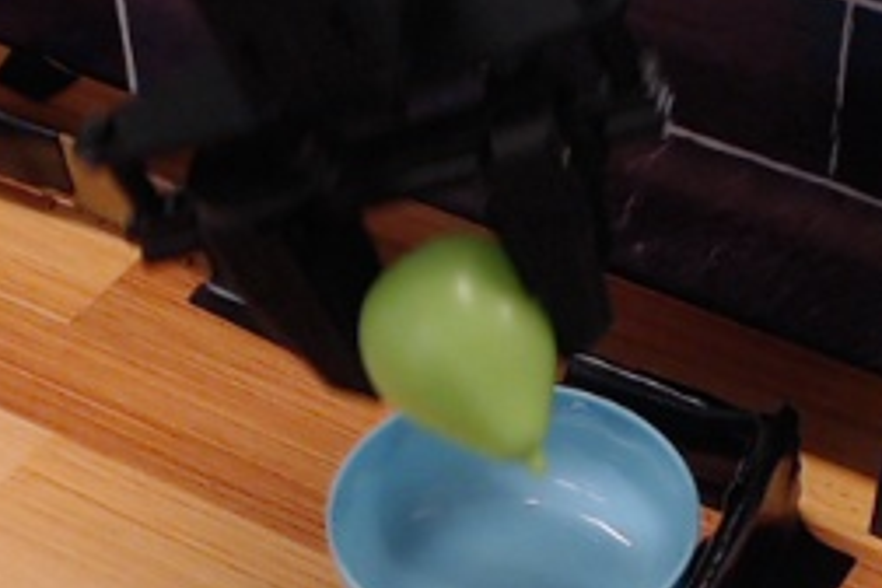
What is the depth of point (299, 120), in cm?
35.6
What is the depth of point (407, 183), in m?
0.375
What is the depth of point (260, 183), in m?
0.380
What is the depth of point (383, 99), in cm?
35.3
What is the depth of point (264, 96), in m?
0.355
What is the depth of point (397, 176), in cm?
37.4
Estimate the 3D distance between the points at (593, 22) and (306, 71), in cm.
4.8
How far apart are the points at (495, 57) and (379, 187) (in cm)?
3.8
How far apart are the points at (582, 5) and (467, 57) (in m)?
0.021
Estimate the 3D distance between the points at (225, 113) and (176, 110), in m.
0.012
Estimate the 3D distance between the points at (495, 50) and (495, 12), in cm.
1.1
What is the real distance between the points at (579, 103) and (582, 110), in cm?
0.2
